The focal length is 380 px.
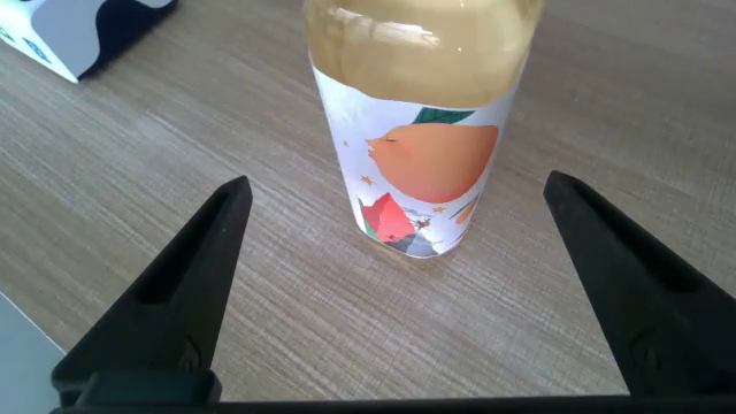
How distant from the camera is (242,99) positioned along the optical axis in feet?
0.86

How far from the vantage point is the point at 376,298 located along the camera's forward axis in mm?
199

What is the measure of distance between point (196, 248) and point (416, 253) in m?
0.13

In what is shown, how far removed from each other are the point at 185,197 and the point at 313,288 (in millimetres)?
100

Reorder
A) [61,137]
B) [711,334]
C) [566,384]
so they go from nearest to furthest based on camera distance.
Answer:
[711,334]
[566,384]
[61,137]

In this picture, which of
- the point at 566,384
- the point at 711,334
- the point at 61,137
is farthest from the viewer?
the point at 61,137

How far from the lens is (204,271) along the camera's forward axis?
83mm

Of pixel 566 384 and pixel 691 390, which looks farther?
pixel 566 384

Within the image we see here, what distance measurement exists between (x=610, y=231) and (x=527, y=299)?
12.1 cm

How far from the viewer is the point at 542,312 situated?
19.5 centimetres

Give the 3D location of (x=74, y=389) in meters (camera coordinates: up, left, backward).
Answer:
(-0.029, 0.046, -0.059)

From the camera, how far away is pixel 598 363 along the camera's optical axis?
18.3 centimetres

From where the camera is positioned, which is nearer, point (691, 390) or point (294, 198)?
point (691, 390)

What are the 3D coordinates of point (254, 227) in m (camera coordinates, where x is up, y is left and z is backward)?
(-0.013, 0.065, -0.220)

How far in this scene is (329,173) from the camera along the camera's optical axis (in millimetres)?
235

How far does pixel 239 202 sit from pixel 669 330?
0.341 feet

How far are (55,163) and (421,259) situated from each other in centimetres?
24.4

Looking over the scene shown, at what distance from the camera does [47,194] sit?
235mm

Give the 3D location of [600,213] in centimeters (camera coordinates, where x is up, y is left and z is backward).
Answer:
(-0.2, -5.9, -9.4)

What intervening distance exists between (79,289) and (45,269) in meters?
0.03

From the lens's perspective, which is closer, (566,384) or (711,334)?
(711,334)

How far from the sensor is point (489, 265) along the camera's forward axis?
0.681 feet

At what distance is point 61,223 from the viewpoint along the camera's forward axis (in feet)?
0.74
